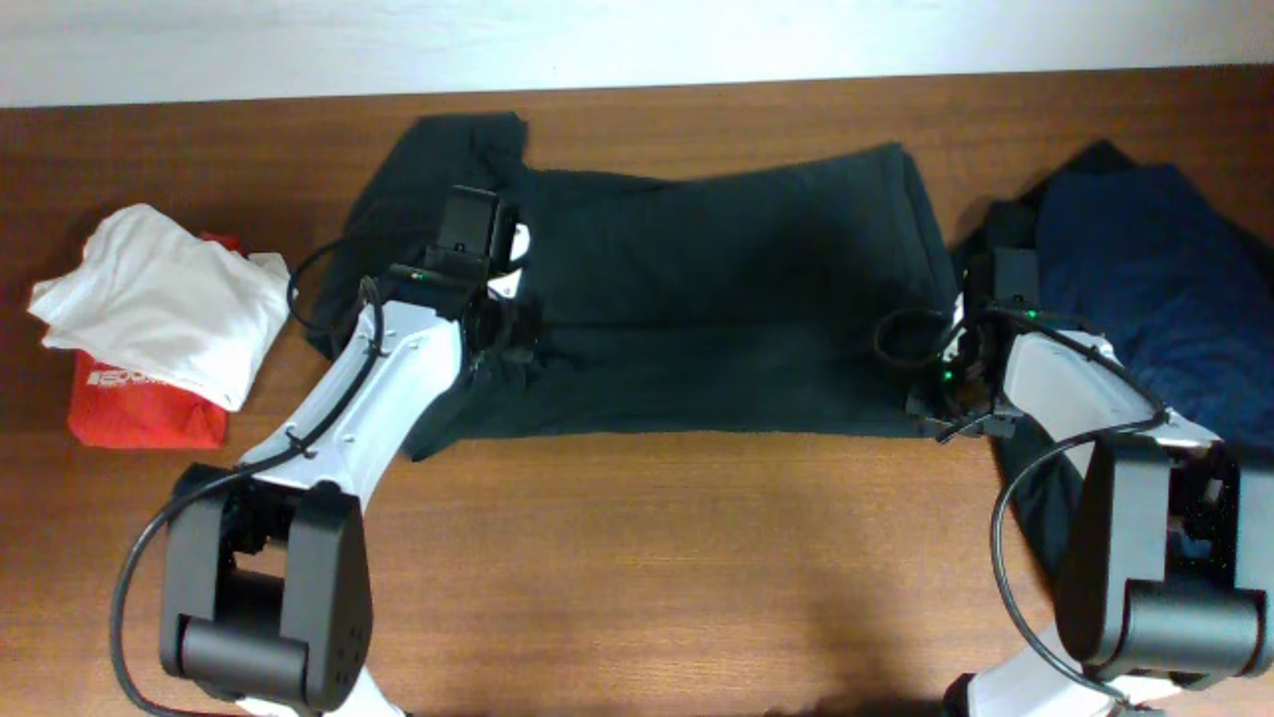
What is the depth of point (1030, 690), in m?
0.601
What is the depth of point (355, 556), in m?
0.468
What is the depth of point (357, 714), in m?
0.589
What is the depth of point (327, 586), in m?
0.451
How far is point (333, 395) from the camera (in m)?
0.527
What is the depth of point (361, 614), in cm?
49.3
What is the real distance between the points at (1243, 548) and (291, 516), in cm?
49.6
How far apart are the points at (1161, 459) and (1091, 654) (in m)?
0.109
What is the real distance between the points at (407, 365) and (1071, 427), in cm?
42.1
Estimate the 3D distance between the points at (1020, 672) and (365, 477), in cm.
45.3
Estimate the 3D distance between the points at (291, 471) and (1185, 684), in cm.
49.9
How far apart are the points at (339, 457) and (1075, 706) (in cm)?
46.8
